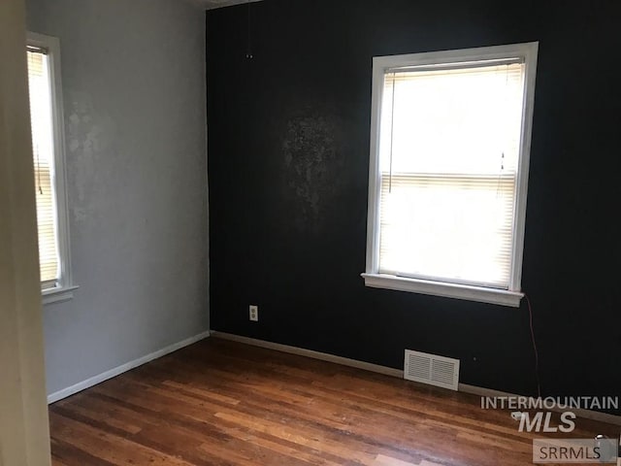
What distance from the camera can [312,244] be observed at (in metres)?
3.58

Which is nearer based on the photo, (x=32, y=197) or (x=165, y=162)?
(x=32, y=197)

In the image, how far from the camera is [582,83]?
8.61ft

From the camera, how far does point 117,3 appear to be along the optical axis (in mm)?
3098

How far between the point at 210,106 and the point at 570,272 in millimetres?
2821

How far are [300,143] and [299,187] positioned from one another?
32 cm

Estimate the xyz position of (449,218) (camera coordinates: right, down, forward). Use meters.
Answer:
(0.88, -0.09, 3.07)

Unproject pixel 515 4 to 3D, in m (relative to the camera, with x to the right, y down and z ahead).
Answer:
(1.16, -1.30, 2.74)

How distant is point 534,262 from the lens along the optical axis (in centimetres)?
285

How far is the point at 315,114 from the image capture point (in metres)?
3.43

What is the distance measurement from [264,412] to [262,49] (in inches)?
99.7

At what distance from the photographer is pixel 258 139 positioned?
369cm

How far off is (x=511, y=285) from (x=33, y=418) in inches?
112

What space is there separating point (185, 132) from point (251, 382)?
1924mm

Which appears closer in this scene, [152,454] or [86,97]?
[152,454]

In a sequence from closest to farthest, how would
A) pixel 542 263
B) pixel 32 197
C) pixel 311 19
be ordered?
pixel 32 197
pixel 542 263
pixel 311 19

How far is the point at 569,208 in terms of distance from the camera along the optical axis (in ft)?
8.93

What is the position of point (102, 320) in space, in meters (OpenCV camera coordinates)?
(-1.37, 0.58, 3.18)

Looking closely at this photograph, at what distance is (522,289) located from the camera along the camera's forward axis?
2893 mm

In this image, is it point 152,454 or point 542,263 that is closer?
point 152,454

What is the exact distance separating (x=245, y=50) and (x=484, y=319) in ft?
8.45

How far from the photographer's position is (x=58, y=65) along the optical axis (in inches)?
109

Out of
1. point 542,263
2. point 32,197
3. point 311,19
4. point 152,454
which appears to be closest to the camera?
point 32,197
